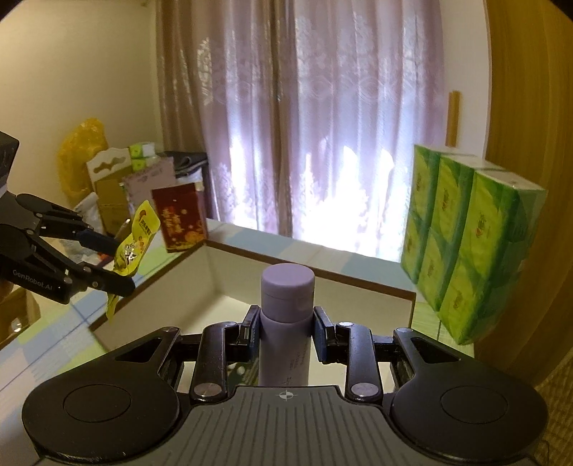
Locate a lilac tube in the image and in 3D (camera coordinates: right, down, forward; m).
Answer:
(286, 322), at (0.000, 0.033, 0.114)

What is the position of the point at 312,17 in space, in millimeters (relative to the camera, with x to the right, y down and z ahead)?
(132, -1163, 977)

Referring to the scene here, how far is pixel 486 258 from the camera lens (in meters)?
0.283

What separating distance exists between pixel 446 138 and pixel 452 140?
0.058m

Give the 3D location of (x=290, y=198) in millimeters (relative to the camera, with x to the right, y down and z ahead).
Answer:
(24, -279, 1493)

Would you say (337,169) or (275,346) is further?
(337,169)

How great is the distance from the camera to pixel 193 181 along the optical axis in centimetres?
152.9

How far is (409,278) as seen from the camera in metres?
0.508

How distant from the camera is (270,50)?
1.118m

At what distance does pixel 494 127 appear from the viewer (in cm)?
32.9

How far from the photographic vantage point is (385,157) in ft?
3.961

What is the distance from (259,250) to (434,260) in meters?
0.379

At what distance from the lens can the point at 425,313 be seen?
42.0 cm

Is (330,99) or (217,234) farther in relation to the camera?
(330,99)

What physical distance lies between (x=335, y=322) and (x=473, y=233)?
239 millimetres

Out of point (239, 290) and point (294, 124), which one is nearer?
point (239, 290)

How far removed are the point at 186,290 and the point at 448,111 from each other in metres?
0.890

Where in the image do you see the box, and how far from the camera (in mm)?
[352, 302], 348 mm

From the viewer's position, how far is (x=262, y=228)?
5.549ft

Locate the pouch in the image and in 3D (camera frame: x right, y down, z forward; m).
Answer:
(134,247), at (-0.138, 0.000, 0.215)
